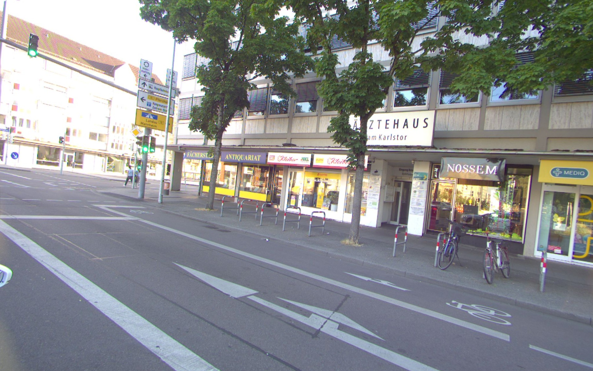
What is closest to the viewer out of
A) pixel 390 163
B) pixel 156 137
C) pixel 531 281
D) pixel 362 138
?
pixel 531 281

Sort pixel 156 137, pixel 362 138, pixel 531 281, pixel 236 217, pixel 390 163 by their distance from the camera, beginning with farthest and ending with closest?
pixel 156 137 > pixel 390 163 > pixel 236 217 > pixel 362 138 > pixel 531 281

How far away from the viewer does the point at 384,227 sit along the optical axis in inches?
545

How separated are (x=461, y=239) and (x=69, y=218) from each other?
1052cm

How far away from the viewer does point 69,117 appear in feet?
162

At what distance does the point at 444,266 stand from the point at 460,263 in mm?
975

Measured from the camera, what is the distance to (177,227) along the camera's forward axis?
30.1 feet

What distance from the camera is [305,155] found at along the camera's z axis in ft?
45.7

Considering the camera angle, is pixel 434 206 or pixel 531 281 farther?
pixel 434 206

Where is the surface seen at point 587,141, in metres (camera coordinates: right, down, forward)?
(9.14, -1.60, 9.63)

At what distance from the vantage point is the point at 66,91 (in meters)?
49.0

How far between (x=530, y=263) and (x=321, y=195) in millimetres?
8906

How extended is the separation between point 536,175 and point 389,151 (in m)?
4.83

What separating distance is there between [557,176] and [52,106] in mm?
61289

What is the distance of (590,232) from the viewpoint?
9.78 m

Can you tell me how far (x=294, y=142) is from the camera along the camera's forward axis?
53.8ft

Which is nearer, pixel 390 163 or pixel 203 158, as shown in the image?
pixel 390 163

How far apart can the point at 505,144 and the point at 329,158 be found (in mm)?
6499

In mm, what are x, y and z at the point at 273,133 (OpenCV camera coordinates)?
(-1371, -3269, 17176)

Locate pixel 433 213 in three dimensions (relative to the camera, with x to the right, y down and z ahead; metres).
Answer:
(5.90, 0.82, 13.24)

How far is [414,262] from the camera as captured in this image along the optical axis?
7824mm

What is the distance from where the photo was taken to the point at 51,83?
4700 cm

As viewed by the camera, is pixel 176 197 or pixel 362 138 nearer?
pixel 362 138
